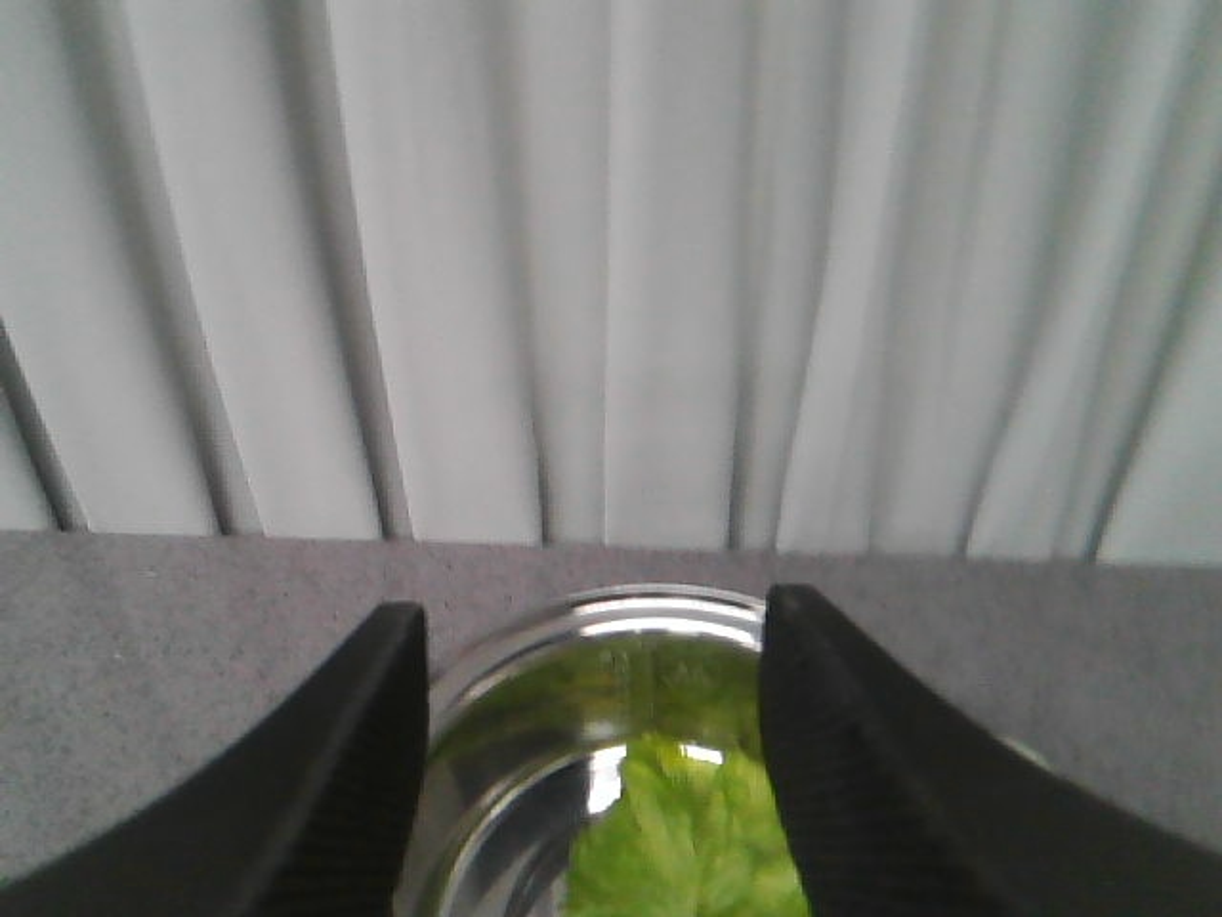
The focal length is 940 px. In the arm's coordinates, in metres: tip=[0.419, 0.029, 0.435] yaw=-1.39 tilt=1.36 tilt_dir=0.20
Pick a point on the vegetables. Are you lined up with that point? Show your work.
Vegetables: pixel (678, 841)
Going straight down, the gripper lands: below the picture
Gap right in the picture ≈ 0.028 m
Gap up in the picture ≈ 0.151 m
Picture right, in the arm's axes = (cos(yaw), sin(yaw)) = (cos(-1.39), sin(-1.39)) = (0.180, -0.984)
Picture up, in the arm's axes = (-sin(yaw), cos(yaw)) = (0.984, 0.180)
Move = gap right × picture right + gap up × picture up = 0.028 × (0.180, -0.984) + 0.151 × (0.984, 0.180) = (0.154, 0.000) m
Target = tip + move = (0.419, 0.029) + (0.154, 0.000) = (0.573, 0.029) m
Length of the move = √(0.154² + 0.000²) = 0.154 m
Lined up (within 0.02 m)? 0.154 ≥ 0.02, so no
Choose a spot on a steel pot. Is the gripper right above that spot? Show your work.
Steel pot: pixel (518, 784)
Going straight down, the gripper lands: below the picture
Gap right in the picture ≈ -0.042 m
Gap up in the picture ≈ 0.183 m
Picture right, in the arm's axes = (cos(yaw), sin(yaw)) = (cos(-1.39), sin(-1.39)) = (0.180, -0.984)
Picture up, in the arm's axes = (-sin(yaw), cos(yaw)) = (0.984, 0.180)
Move = gap right × picture right + gap up × picture up = -0.042 × (0.180, -0.984) + 0.183 × (0.984, 0.180) = (0.173, 0.074) m
Target = tip + move = (0.419, 0.029) + (0.173, 0.074) = (0.592, 0.103) m
Length of the move = √(0.173² + 0.074²) = 0.188 m
Lined up (within 0.02 m)? 0.188 ≥ 0.02, so no
